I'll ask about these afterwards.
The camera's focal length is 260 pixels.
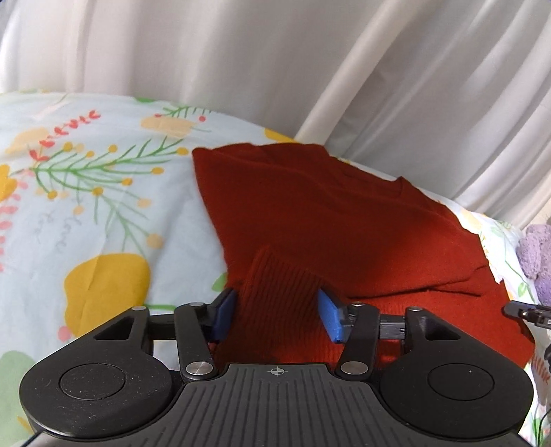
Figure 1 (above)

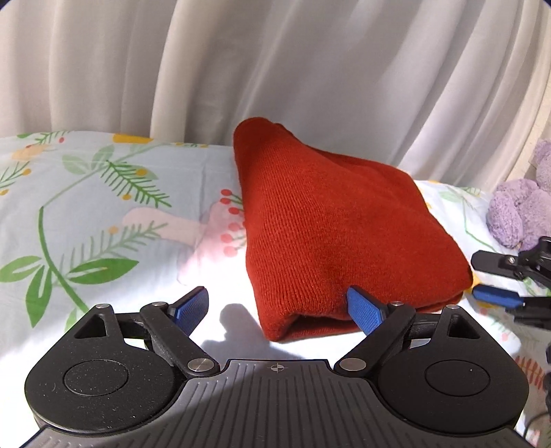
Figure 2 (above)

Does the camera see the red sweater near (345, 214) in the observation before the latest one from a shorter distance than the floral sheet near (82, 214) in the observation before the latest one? no
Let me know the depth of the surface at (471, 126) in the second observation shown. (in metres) around 0.447 meters
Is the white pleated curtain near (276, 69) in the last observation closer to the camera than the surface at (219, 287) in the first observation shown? no
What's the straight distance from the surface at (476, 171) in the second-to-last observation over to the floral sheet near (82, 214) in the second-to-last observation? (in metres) around 0.773 meters
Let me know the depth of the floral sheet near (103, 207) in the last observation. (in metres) around 0.215 meters
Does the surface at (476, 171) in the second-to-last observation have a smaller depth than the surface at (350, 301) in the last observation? no
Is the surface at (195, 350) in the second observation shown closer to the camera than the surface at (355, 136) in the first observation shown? yes
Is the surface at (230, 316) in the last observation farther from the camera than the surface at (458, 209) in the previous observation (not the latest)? no
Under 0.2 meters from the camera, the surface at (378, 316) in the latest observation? yes
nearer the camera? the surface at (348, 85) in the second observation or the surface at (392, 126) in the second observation the surface at (348, 85) in the second observation
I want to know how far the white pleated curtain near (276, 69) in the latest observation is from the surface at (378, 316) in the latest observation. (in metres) around 0.383 meters
